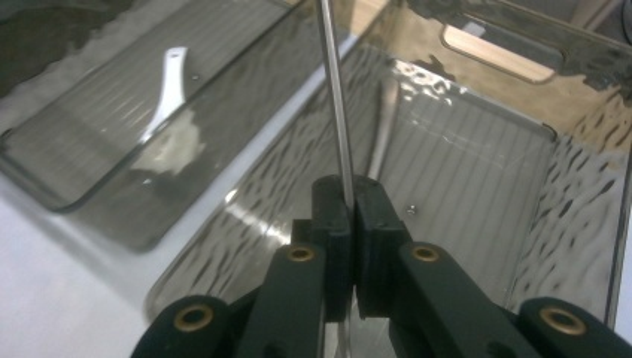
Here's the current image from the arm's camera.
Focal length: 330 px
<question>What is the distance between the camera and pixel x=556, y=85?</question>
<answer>Looks like 23.1 cm.</answer>
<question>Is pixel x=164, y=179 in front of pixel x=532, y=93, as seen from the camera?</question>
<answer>yes</answer>
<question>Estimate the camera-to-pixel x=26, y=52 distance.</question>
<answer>22.4 cm.</answer>
